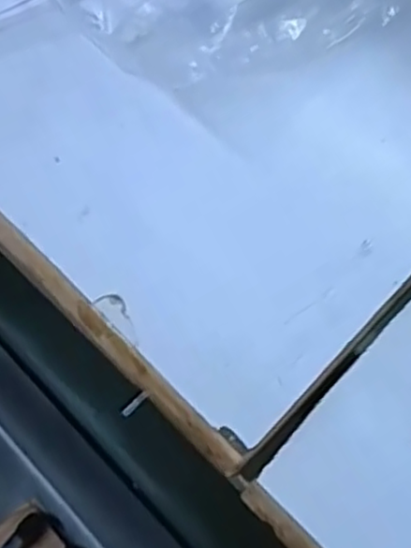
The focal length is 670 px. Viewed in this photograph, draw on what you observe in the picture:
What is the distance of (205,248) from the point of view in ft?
0.71

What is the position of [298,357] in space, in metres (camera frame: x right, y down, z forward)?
(0.028, 0.024, 0.201)

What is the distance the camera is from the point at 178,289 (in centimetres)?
21.1

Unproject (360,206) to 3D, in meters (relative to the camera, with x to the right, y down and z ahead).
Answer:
(0.053, -0.023, 0.223)

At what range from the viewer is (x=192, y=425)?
195 mm

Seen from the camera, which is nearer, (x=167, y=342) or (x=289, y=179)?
(x=167, y=342)

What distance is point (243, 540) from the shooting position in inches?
22.35

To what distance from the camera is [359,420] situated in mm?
199

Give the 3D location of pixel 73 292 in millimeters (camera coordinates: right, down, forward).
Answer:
(-41, 5, 208)

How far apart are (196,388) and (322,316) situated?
0.04 m

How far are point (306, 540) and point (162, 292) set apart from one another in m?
0.08

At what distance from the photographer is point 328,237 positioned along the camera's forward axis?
21.8 cm

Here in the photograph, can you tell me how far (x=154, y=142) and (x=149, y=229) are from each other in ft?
0.11

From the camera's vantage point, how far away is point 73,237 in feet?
0.71

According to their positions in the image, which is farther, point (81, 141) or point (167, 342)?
point (81, 141)

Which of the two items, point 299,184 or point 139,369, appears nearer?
point 139,369

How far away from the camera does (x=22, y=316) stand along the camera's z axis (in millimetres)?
693

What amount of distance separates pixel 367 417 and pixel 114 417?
0.48m

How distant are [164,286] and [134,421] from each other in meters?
0.45

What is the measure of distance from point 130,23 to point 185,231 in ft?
0.30

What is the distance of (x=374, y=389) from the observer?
0.666ft
